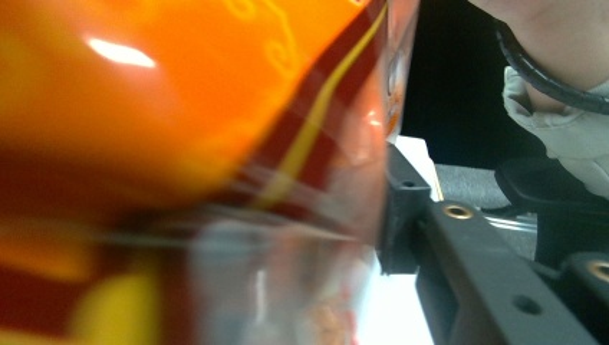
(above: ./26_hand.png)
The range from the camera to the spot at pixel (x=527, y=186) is 35.3 cm.
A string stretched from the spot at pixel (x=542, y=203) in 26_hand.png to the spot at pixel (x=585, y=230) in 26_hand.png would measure 8.3 cm.
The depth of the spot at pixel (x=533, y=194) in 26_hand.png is 34.0 cm.
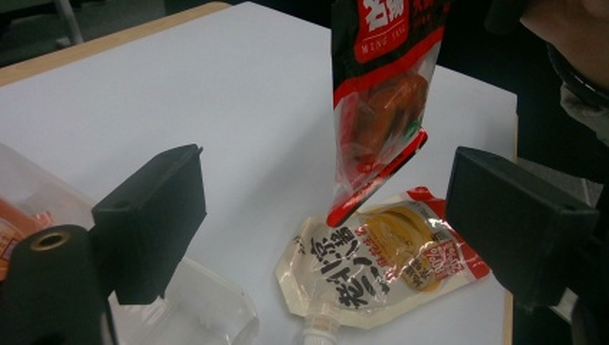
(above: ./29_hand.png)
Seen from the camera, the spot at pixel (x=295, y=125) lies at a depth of 34.7 cm.
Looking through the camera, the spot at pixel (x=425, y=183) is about 31.3 cm away.
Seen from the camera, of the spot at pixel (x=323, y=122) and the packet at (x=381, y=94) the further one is the spot at pixel (x=323, y=122).
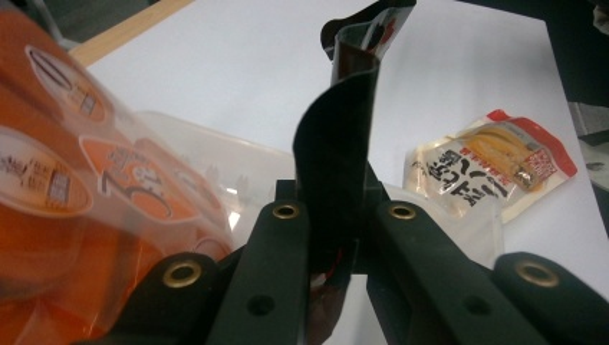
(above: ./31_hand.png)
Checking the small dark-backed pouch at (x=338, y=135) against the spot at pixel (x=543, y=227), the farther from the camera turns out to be the spot at pixel (x=543, y=227).
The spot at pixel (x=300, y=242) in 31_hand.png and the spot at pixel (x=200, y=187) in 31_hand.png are 14.0 cm apart.
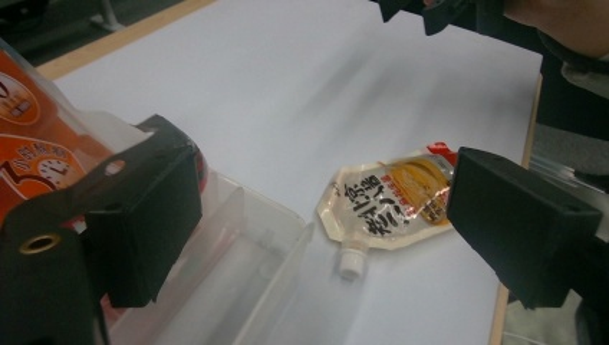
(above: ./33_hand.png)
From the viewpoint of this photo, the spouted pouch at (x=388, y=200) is 27.4 cm away.
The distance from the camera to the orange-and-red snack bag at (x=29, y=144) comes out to 17.9 cm.
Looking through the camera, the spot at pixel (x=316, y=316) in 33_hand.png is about 22.3 cm away.
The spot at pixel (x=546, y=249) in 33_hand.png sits 6.7 cm from the camera.
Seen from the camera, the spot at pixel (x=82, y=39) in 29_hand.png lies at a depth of 157.0 cm.
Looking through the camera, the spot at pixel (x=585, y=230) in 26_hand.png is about 36.2 cm away.
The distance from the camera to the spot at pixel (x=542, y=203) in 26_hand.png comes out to 33.6 cm.
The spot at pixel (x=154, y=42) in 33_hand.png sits 43.2 cm from the camera.
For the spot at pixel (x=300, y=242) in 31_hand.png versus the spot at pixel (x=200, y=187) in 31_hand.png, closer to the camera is the spot at pixel (x=300, y=242) in 31_hand.png.
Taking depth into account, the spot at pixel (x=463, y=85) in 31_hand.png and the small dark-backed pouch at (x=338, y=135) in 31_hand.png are 35.6 cm apart.
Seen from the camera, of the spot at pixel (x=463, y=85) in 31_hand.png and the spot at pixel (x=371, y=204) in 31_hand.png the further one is the spot at pixel (x=463, y=85) in 31_hand.png.
